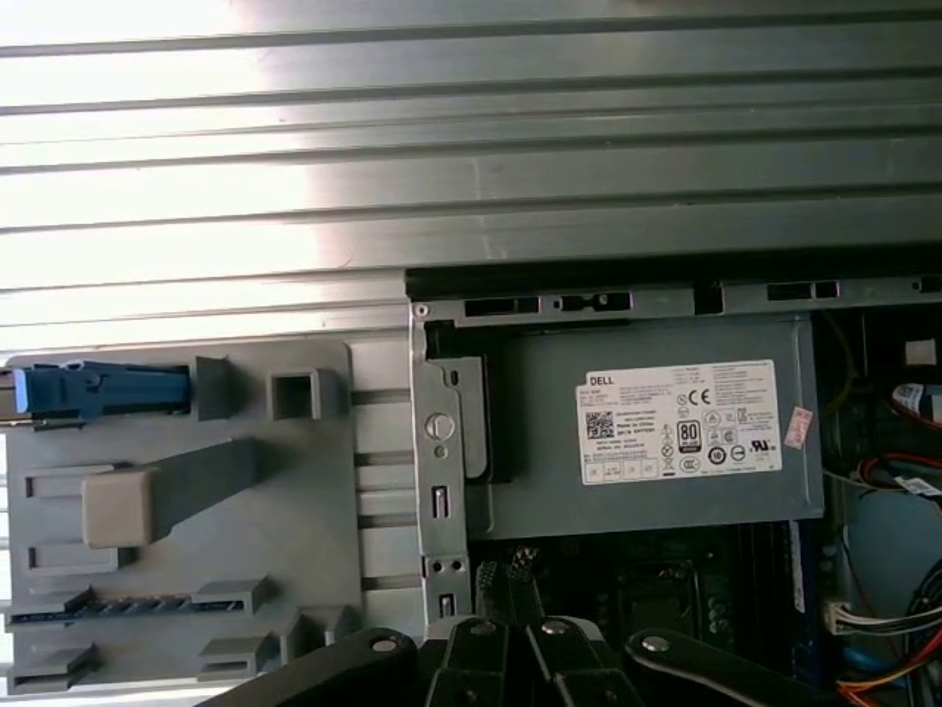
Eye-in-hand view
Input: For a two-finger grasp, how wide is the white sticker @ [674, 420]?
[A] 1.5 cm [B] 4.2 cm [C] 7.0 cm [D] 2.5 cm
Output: [B]
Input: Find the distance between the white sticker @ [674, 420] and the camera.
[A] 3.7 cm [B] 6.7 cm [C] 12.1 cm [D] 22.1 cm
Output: [D]
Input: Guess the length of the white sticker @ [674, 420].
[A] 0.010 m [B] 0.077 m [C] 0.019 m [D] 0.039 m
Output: [B]
